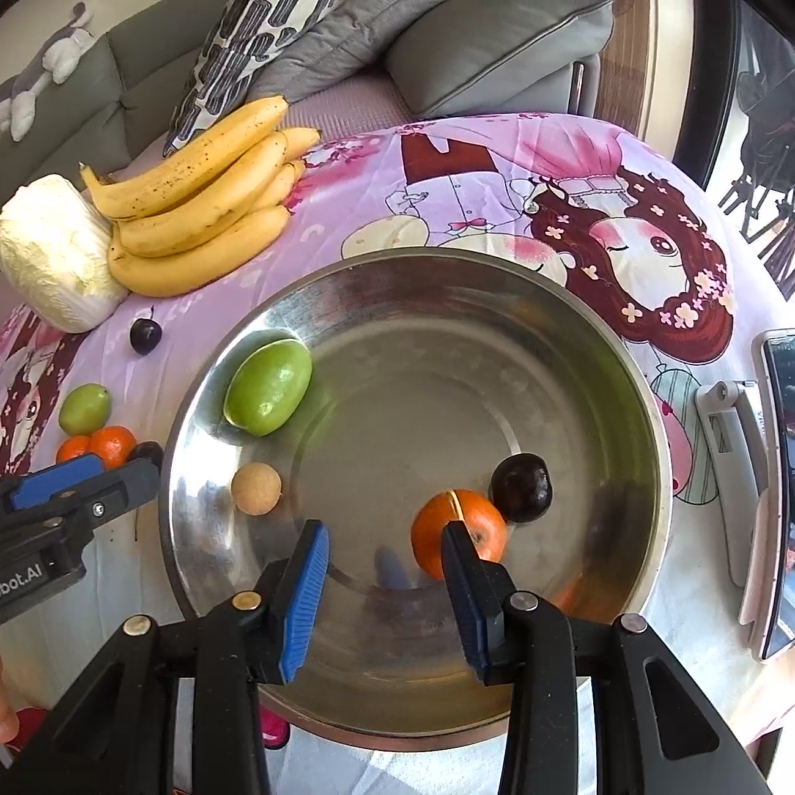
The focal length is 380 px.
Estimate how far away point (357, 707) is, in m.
0.124
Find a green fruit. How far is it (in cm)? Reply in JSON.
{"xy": [269, 382], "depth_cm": 17.9}
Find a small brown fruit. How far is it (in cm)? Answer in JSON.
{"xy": [256, 484], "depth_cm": 17.1}
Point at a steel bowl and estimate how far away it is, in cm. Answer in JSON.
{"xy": [450, 362], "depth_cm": 19.5}
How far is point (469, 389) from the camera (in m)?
0.188
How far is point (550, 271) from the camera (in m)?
0.197
